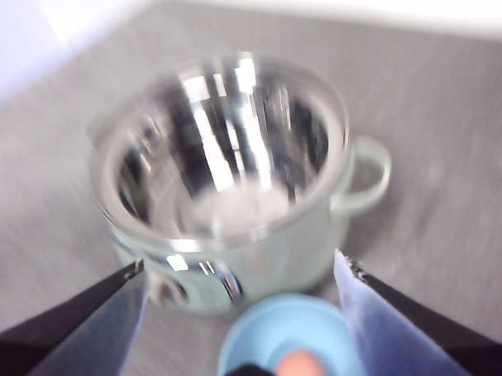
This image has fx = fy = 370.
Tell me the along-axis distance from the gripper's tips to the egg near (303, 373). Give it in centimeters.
11.3 centimeters
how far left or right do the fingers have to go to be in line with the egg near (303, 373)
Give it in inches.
right 1.9 inches
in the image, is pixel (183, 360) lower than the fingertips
yes
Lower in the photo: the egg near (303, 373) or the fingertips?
the egg near (303, 373)
